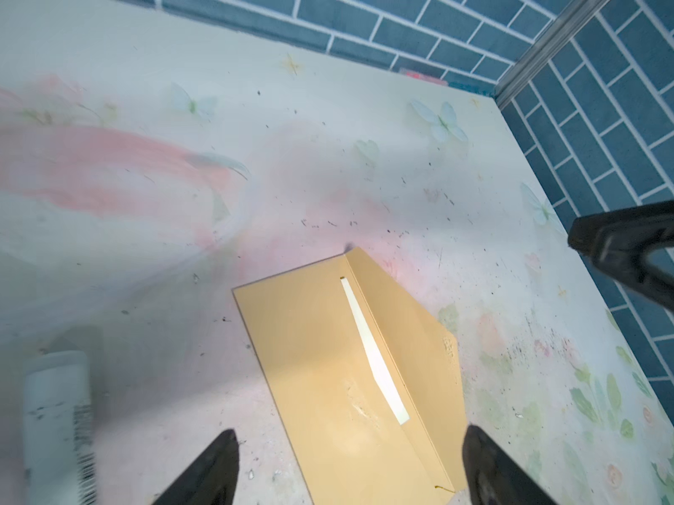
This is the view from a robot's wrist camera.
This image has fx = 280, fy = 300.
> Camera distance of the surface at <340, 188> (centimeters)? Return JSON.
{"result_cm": 32.4}
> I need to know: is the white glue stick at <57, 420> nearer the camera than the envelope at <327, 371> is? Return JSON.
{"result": true}
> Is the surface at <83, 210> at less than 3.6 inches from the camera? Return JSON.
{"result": false}
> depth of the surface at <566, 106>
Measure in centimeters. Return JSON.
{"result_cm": 55.2}
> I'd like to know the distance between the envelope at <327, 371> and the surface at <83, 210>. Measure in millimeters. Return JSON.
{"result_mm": 212}
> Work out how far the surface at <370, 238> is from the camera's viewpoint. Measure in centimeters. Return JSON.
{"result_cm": 31.0}
